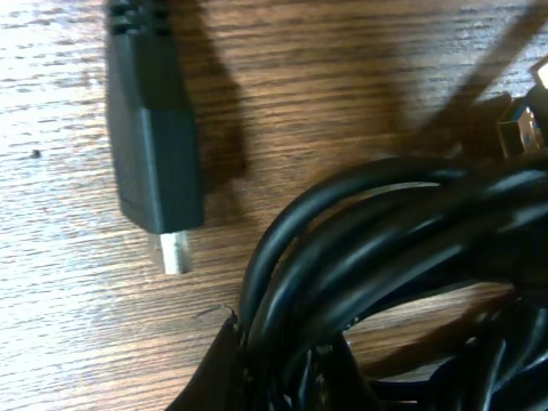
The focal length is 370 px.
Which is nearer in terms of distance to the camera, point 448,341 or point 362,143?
point 362,143

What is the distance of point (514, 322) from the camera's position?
0.338ft

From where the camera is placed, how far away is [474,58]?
0.081 m

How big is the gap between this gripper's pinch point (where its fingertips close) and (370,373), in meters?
0.043

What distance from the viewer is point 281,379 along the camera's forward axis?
0.208ft

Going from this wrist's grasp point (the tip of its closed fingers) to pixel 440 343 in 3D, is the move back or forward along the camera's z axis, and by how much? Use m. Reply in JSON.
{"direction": "forward", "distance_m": 0.021}

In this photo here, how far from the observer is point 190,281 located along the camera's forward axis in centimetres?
9.4

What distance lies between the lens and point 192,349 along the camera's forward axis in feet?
0.338

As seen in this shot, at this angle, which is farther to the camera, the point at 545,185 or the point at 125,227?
the point at 125,227

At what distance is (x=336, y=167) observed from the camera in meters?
0.087

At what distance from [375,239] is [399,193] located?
1.3 cm

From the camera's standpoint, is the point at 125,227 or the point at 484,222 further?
the point at 125,227

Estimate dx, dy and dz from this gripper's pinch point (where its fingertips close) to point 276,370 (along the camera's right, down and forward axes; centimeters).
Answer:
(0.0, -0.3, -2.6)

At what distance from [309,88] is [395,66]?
1.9 centimetres

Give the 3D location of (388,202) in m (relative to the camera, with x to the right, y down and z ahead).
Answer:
(0.023, -0.001, 0.074)

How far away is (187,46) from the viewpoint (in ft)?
0.234

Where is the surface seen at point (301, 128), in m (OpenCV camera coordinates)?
(0.006, -0.017, 0.082)

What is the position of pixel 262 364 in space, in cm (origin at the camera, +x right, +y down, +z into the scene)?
(-0.2, 3.0, 7.0)

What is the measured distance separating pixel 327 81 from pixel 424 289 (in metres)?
0.048

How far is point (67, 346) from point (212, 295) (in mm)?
40

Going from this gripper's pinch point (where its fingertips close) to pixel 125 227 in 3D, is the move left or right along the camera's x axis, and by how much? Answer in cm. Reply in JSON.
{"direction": "left", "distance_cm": 3.4}

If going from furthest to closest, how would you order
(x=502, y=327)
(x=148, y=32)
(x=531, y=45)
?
1. (x=502, y=327)
2. (x=531, y=45)
3. (x=148, y=32)

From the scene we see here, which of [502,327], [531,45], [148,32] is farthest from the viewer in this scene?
[502,327]

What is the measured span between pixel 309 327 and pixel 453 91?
61 mm

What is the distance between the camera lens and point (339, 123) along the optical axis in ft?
0.271

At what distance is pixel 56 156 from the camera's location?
76 millimetres

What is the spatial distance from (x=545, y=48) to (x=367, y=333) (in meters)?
0.087
